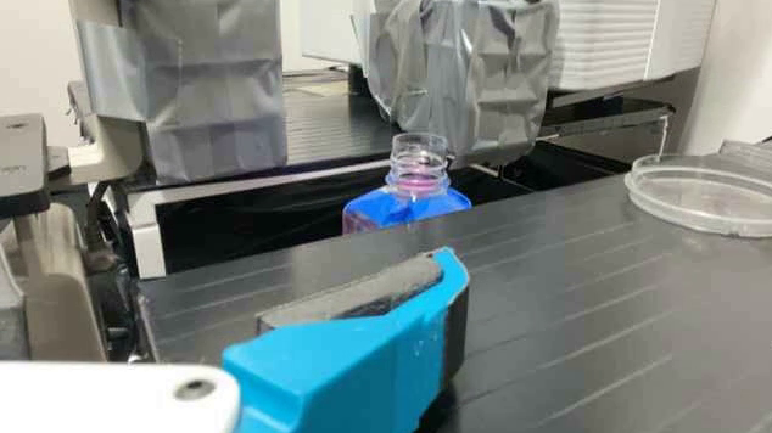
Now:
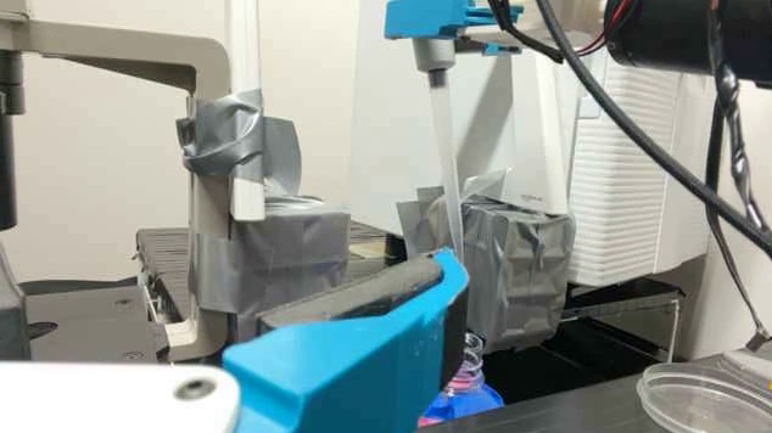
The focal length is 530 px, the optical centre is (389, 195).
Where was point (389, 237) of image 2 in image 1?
[351, 72]
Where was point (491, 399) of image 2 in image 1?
[458, 203]
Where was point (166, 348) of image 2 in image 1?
[65, 168]
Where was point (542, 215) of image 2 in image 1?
[520, 0]
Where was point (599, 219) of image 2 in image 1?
[587, 7]
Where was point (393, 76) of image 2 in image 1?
out of view
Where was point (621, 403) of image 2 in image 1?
[606, 198]
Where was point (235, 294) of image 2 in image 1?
[139, 98]
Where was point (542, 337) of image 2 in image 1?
[519, 151]
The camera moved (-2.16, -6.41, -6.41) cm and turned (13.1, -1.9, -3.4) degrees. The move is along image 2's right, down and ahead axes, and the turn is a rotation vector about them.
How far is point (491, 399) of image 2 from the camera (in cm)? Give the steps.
Same point in image 1: (458, 203)
Lens distortion: small
With the camera's turn undone = (458, 203) rotated by (-13.1, 1.9, 3.4) degrees = (474, 332)
Parallax in y = 332 − 399 = -67 px
Pixels from centre = 332 − 195 = 137 px
Depth = (focal length × move down − pixels from centre × move ahead) / parallax = (530 × (-6.41) − 137 × (-6.41)) / (-67) = (-3397.3 − (-878.17)) / (-67) = -2519.13 / (-67) = 37.6 cm
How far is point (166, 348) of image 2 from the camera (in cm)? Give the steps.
Same point in image 1: (65, 168)
Lens distortion: small
With the camera's turn undone = (65, 168) rotated by (-13.1, 1.9, 3.4) degrees = (84, 271)
Parallax in x = 84 − 166 = -82 px
Pixels from centre = 84 − 389 = -305 px
Depth = (focal length × move right − pixels from centre × move ahead) / parallax = (530 × (-2.16) − (-305) × (-6.41)) / (-82) = (-1144.8 − 1955.05) / (-82) = -3099.85 / (-82) = 37.8 cm
